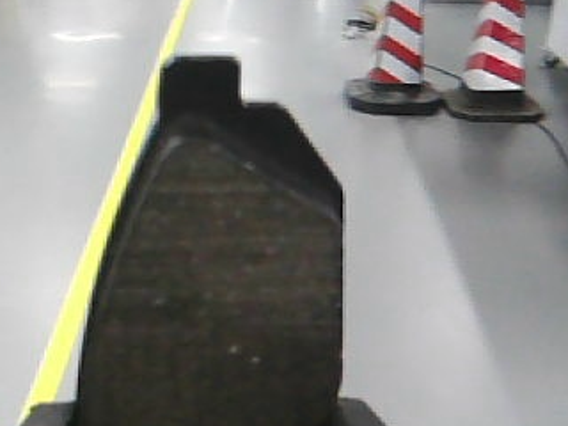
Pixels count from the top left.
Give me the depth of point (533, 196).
about 290.5 cm

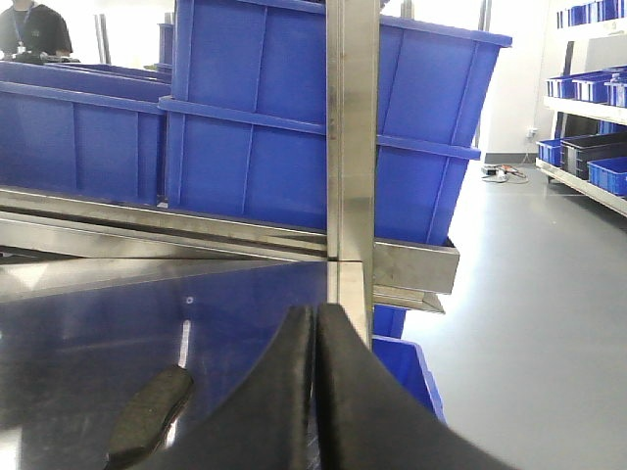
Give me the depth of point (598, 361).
about 175.8 cm

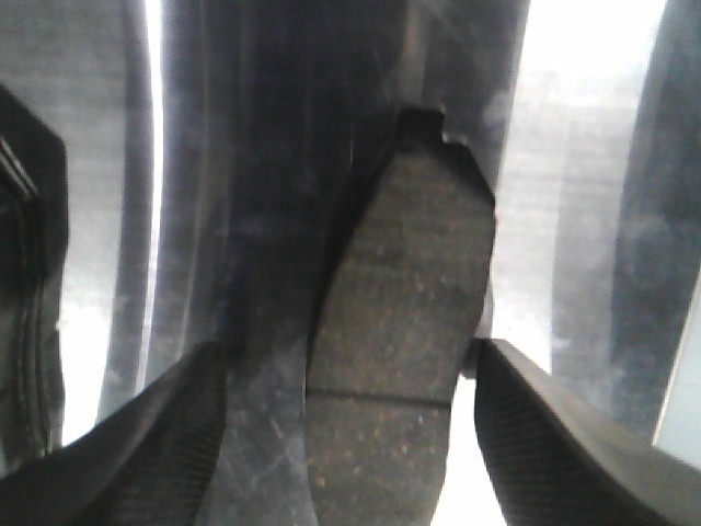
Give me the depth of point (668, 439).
about 13.9 cm

